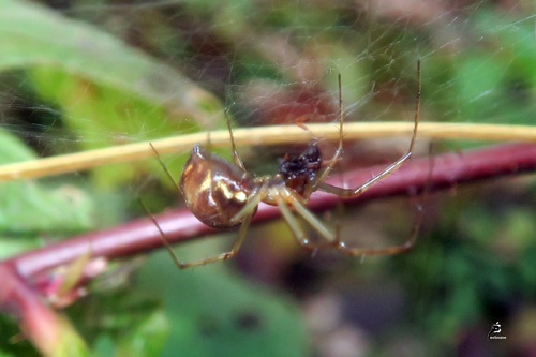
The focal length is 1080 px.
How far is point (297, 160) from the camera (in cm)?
5.2
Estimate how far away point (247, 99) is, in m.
0.050
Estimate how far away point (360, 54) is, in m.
0.049
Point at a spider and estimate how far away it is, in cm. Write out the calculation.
Position in the image: (280, 190)
Edges: (149, 213), (411, 155)
Span in pixels = √((411 - 149)² + (213 - 155)²) = 268 px
Physical span ≈ 1.3 cm
Distance from the camera = focal length · physical span / span in pixels = 1080 · 1.3 / 268 = 5.2 cm
